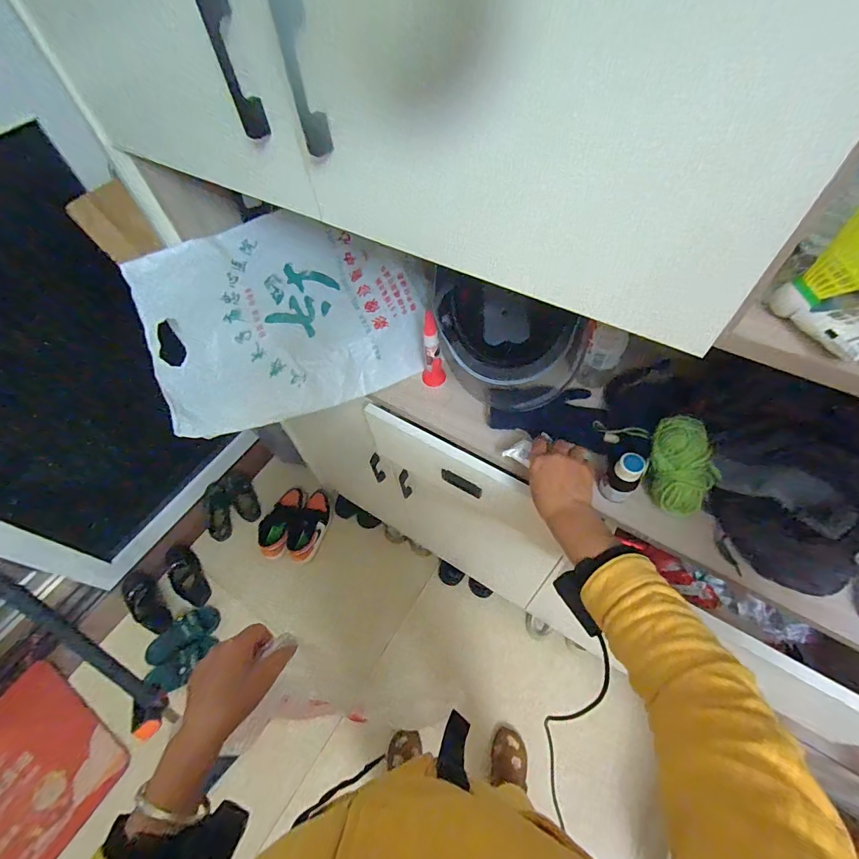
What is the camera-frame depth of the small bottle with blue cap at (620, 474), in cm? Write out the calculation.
Opposite edges: (639, 454), (608, 500)
True size across the line of sight ≈ 7.3 cm
Size in the image = √((639 - 608)² + (500 - 454)²) = 55 px
Focal length ≈ 420 px
Depth = focal length × true size / size in the image = 420 × 7.3 / 55 = 55.7 cm
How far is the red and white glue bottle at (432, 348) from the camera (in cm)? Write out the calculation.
Opposite edges: (431, 311), (431, 387)
True size across the line of sight ≈ 12.3 cm
Size in the image = 387 - 311 = 76 px
Depth = focal length × true size / size in the image = 420 × 12.3 / 76 = 68.0 cm
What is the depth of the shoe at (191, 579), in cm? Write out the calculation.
Opposite edges: (175, 544), (200, 607)
True size across the line of sight ≈ 24.1 cm
Size in the image = √((200 - 175)² + (607 - 544)²) = 68 px
Depth = focal length × true size / size in the image = 420 × 24.1 / 68 = 148.9 cm
